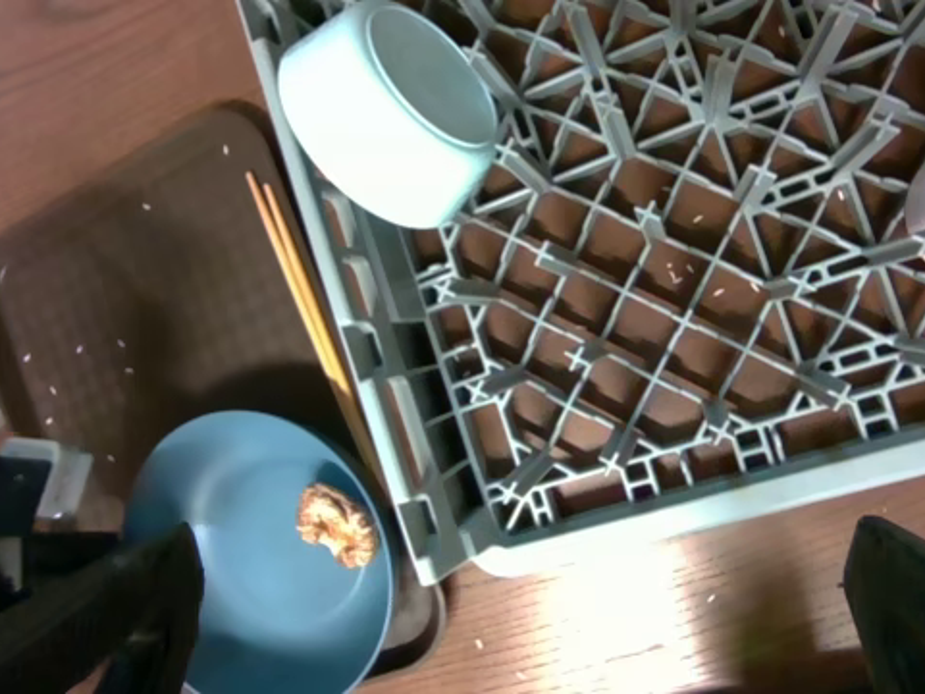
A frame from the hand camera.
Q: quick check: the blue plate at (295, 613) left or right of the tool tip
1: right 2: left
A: 2
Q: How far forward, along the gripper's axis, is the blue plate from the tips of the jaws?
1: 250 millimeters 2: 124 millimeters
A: 1
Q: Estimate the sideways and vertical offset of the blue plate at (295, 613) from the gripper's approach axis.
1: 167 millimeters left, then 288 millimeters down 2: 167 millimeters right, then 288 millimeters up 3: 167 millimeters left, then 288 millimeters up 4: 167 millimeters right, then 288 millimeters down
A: 1
